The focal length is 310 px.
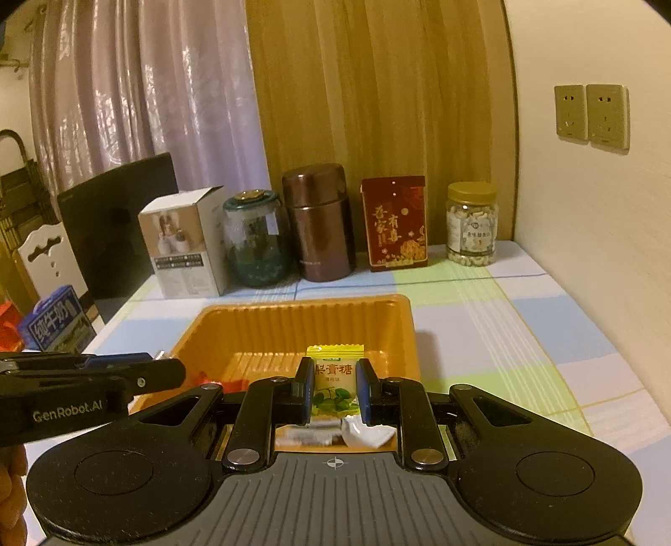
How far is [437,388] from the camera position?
0.318 meters

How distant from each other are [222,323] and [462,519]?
15.88 inches

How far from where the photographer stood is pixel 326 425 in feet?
0.713

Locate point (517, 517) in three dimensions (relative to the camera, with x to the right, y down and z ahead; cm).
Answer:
(3.1, 3.8, 3.6)

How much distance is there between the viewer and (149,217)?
0.479 meters

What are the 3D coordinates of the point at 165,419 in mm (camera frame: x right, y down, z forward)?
(-45, 35, 70)

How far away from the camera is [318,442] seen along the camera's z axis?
0.686 ft

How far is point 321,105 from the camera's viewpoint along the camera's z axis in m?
0.502

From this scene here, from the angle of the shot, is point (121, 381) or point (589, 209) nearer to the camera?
point (121, 381)

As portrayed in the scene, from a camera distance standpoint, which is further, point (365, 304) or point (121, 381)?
point (365, 304)

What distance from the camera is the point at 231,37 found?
102.7 cm

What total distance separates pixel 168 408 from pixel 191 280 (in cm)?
52.1

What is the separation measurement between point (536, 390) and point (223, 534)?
0.351m

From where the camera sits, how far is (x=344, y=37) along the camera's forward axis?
431 mm

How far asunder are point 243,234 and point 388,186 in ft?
0.827

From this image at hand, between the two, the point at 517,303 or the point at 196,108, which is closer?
the point at 517,303

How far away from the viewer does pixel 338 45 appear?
1.445ft

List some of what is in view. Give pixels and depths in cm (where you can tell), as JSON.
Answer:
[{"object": "orange tray", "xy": [294, 324], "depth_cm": 38.9}, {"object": "yellow-green candy packet", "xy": [334, 378], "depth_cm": 13.1}, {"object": "dark chair", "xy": [122, 219], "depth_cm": 68.3}, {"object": "white packet", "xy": [365, 433]}]
